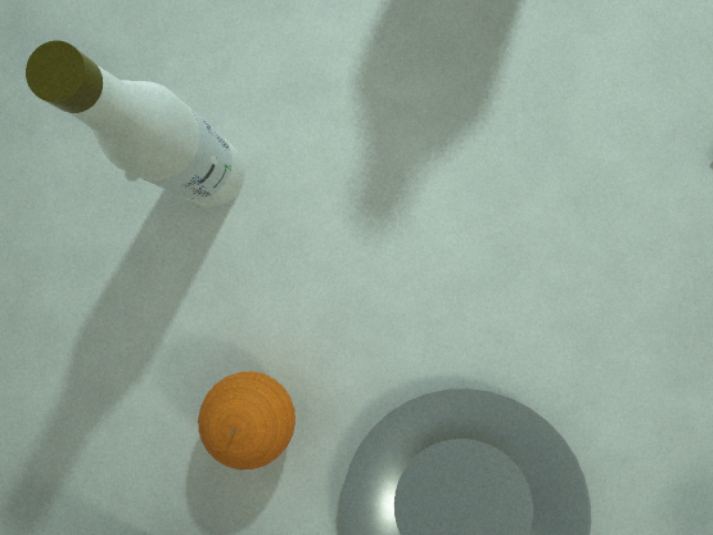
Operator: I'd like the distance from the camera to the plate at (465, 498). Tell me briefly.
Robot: 0.475 metres, roughly.
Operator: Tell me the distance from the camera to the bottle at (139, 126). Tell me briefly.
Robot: 0.336 metres or so.
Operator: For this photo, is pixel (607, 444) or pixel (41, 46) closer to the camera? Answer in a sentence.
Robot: It looks like pixel (41, 46) is nearer.
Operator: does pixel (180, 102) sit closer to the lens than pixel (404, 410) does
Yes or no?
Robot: Yes.
